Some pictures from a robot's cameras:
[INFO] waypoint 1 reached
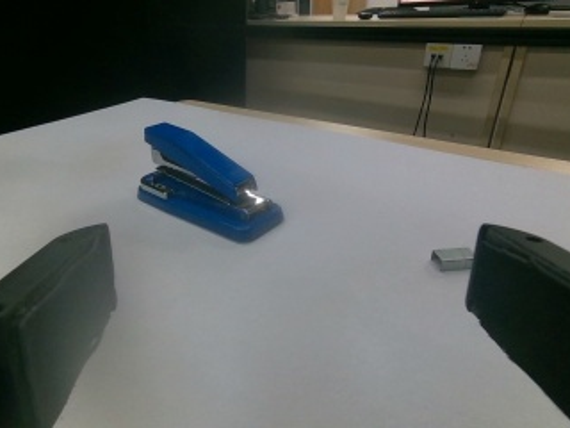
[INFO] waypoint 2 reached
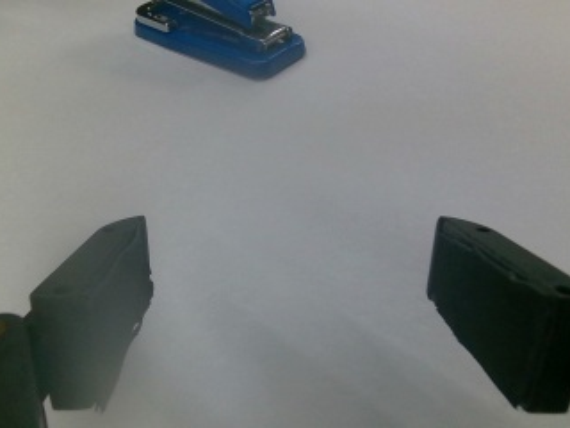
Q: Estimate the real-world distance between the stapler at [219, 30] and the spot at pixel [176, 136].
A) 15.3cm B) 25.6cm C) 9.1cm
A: C
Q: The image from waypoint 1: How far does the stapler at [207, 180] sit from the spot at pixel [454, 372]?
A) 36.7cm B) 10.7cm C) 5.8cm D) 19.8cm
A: D
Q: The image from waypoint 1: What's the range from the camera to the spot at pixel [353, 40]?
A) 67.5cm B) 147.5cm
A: B
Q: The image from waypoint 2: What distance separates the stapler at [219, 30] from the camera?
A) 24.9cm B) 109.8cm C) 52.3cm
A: A
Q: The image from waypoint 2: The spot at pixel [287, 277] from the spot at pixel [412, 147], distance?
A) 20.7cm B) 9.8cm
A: B
